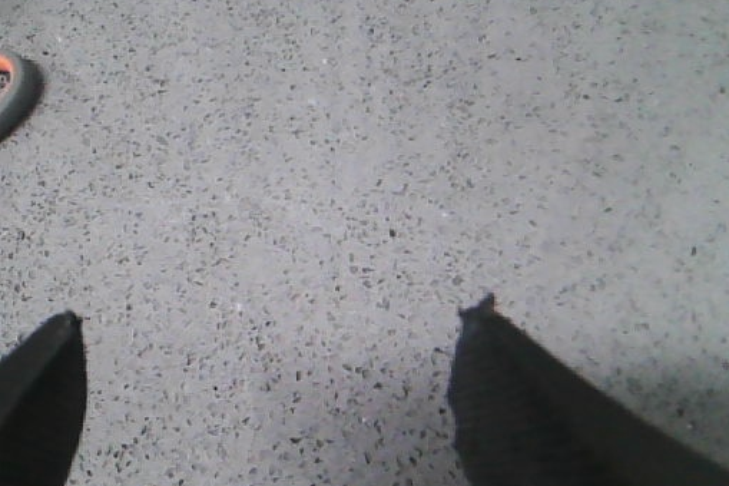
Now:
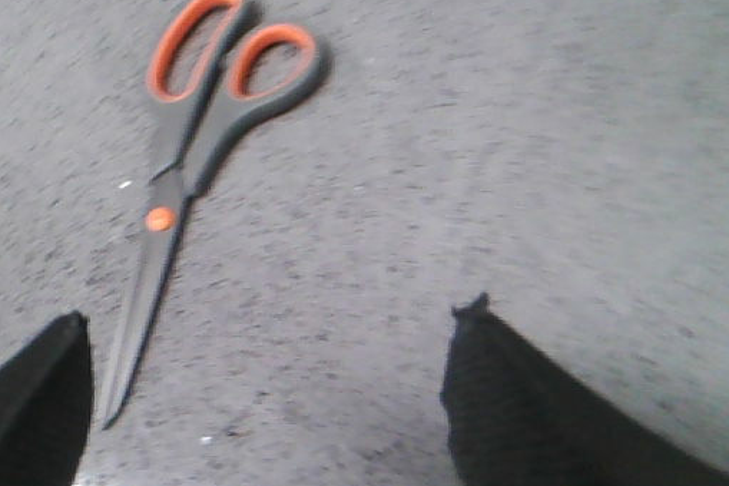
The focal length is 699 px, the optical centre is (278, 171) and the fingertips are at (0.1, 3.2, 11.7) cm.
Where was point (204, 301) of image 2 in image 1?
out of view
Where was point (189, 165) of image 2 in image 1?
out of view
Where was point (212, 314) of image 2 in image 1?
out of view
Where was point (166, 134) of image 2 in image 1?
out of view
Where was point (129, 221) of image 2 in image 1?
out of view
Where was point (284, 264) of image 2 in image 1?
[13, 289]
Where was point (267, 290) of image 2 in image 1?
out of view
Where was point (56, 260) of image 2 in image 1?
out of view
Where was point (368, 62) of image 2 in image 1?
[80, 72]
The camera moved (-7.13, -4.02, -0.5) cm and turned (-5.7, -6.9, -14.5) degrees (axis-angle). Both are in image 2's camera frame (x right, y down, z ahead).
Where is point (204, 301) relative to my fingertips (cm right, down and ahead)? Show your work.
In image 1: out of view, so can't triangulate
Depth by eye: about 27.1 cm
Right of the camera = (x - centre x) * depth / focal length = (204 - 278) * 27.1 / 699 = -2.9 cm
Down from the camera = (y - centre y) * depth / focal length = (301 - 171) * 27.1 / 699 = 5.0 cm
Offset = (right, down, depth) - fingertips = (-2.9, 5.0, 27.1) - (0.1, 3.2, 11.7) = (-3.0, 1.8, 15.4) cm
Would closing now pinch that exact spot? no
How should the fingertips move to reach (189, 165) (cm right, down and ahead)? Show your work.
In image 1: out of view, so can't triangulate
Depth by eye: about 28.9 cm
Right of the camera = (x - centre x) * depth / focal length = (189 - 278) * 28.9 / 699 = -3.7 cm
Down from the camera = (y - centre y) * depth / focal length = (165 - 171) * 28.9 / 699 = -0.2 cm
Offset = (right, down, depth) - fingertips = (-3.7, -0.2, 28.9) - (0.1, 3.2, 11.7) = (-3.8, -3.4, 17.2) cm
Would closing now pinch that exact spot? no
